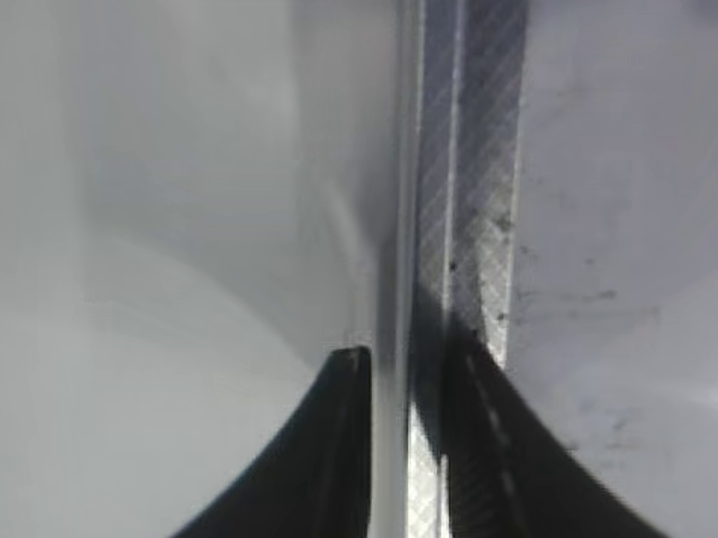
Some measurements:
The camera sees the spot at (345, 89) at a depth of 10.4 centimeters.
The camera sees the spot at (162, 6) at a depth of 9.8 centimeters.
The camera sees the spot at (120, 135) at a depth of 10.5 centimeters.
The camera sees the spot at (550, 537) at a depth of 7.1 centimeters.
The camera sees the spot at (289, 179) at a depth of 10.9 centimeters.
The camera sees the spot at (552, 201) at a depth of 11.1 centimeters.
